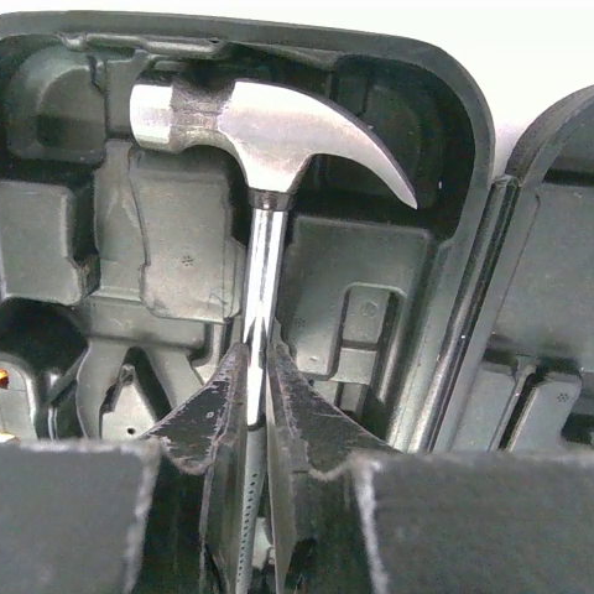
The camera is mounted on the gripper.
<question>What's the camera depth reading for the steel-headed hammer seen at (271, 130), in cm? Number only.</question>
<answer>11.8</answer>
